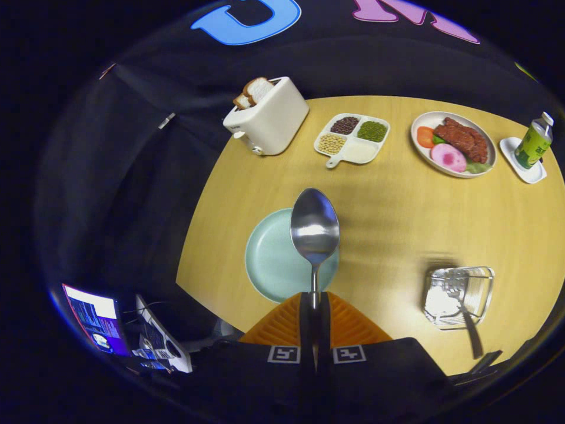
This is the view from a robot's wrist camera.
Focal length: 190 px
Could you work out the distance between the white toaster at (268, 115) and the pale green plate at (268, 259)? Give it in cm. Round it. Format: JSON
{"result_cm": 38}
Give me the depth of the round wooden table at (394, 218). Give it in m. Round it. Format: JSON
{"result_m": 0.29}
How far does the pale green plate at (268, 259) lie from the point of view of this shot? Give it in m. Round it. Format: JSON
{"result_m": 0.40}
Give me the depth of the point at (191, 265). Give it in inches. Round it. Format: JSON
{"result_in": 21}
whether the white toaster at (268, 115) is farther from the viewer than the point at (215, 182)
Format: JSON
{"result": false}
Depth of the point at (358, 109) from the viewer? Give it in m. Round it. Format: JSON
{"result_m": 0.44}
